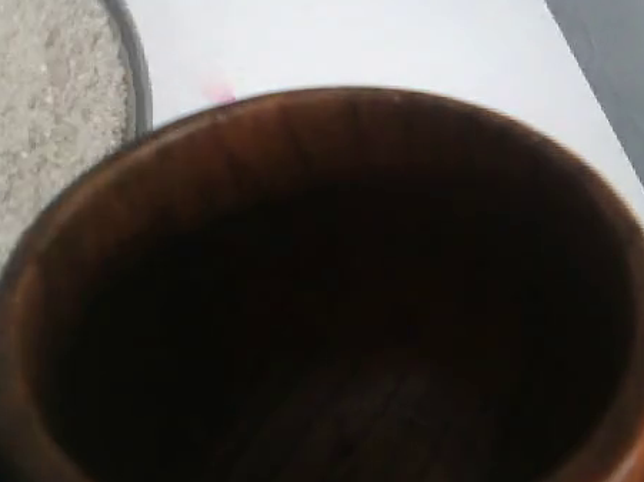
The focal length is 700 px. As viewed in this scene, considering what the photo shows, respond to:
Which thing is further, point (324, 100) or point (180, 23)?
point (180, 23)

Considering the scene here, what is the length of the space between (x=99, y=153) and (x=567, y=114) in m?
0.370

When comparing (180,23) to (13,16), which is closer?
(13,16)

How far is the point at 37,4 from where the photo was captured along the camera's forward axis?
11.41 inches

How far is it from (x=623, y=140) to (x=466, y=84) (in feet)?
0.941

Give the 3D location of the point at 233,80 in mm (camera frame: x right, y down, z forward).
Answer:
(-47, -86, 372)

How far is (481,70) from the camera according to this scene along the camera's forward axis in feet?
1.590

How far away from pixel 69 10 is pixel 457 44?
27.1 centimetres

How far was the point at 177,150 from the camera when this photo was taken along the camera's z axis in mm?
99

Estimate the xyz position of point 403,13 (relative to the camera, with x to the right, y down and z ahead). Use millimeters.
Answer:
(53, -149, 450)

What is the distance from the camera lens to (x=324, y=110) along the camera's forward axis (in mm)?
103

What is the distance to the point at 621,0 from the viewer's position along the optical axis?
61.5cm

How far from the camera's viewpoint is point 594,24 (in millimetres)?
645

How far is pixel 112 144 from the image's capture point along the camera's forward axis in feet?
0.983

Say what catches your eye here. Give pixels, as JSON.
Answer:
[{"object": "wooden cup", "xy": [326, 341]}]

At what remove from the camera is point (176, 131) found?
98 mm

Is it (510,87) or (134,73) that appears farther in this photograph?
(510,87)

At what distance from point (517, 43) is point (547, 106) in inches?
2.05
